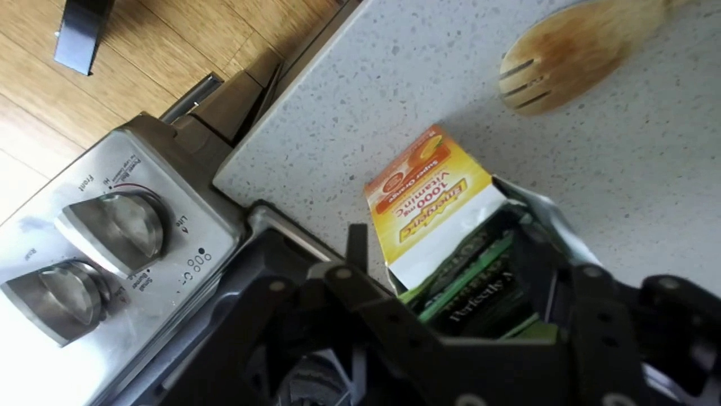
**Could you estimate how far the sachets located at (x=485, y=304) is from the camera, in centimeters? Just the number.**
18.4

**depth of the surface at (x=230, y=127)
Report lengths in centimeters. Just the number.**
40.1

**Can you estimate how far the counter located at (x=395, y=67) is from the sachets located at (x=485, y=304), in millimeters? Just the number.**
157

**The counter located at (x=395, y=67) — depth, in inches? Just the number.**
10.4

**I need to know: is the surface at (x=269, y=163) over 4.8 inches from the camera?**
yes

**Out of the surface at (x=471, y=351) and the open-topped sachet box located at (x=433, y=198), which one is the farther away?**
open-topped sachet box located at (x=433, y=198)

